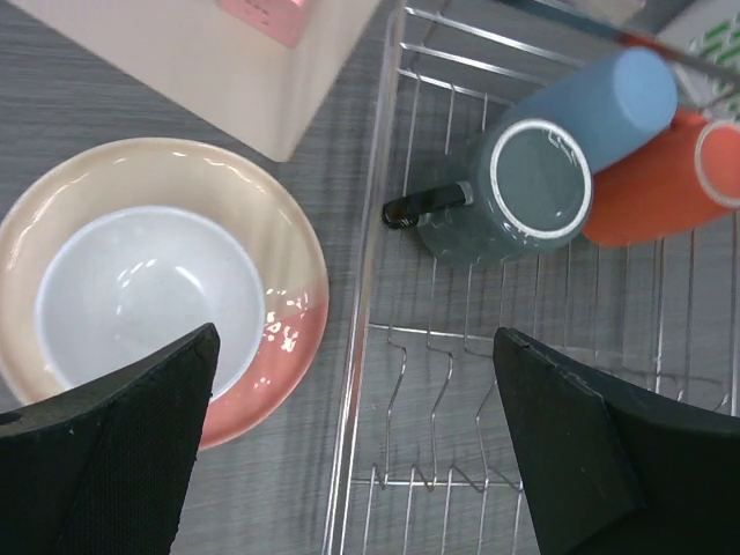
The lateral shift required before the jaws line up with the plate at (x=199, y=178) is 11.3 centimeters left.
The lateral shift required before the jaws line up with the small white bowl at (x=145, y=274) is 14.4 centimeters left.
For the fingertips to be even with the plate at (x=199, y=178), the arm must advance 17.1 centimeters.
